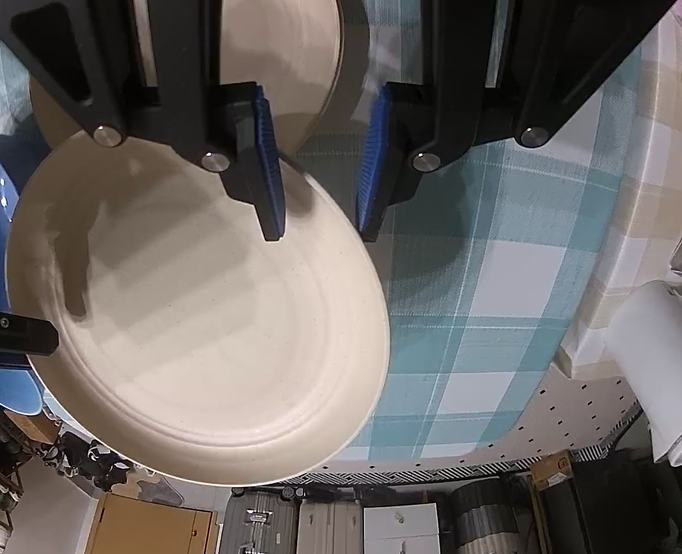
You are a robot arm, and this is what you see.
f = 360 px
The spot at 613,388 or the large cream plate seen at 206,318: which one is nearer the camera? large cream plate seen at 206,318
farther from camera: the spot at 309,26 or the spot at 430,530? spot at 430,530
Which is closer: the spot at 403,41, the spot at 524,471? spot at 403,41
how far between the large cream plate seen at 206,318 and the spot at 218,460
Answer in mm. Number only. 96
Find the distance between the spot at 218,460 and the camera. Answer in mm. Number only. 200
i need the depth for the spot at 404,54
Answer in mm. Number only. 220
